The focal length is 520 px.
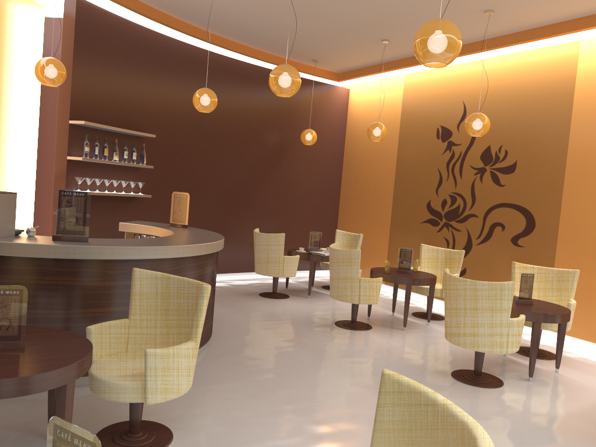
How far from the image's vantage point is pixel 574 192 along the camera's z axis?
6597 millimetres

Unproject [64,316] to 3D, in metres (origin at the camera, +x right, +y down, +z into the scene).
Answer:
(-1.74, 0.69, 3.84)

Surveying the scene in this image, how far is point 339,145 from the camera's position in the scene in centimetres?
1041

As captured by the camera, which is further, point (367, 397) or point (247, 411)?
point (367, 397)

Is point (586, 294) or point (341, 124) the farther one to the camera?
point (341, 124)

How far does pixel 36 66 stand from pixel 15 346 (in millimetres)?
3477

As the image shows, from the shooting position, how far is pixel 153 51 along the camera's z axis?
7.55 meters

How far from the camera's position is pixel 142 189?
7644 millimetres

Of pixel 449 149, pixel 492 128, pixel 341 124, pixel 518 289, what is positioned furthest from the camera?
pixel 341 124

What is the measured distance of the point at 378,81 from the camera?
9.73 metres

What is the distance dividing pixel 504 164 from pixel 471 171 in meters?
0.57

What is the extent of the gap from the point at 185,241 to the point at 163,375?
1.84 metres

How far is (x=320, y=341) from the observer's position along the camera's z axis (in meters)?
5.72

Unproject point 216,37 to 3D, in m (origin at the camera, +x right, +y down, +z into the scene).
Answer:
(-1.29, -2.94, 8.17)

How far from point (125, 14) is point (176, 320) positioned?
535cm

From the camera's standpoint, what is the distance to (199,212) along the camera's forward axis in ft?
28.1

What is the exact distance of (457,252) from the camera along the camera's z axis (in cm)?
750

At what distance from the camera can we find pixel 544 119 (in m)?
6.97

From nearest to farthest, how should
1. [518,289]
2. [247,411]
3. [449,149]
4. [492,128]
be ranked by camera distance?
1. [247,411]
2. [518,289]
3. [492,128]
4. [449,149]

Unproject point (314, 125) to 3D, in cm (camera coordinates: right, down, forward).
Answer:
(31, -190, 1001)

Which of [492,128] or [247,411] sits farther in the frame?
[492,128]

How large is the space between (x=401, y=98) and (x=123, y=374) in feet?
24.6

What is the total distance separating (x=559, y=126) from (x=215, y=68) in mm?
5257
